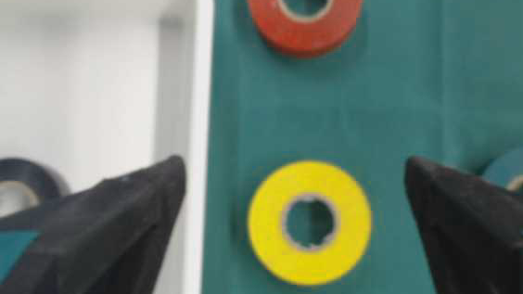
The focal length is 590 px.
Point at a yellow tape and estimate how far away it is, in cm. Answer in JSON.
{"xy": [310, 223], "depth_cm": 38.3}
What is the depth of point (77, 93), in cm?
39.7
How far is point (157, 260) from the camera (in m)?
0.142
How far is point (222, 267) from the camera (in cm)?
38.0
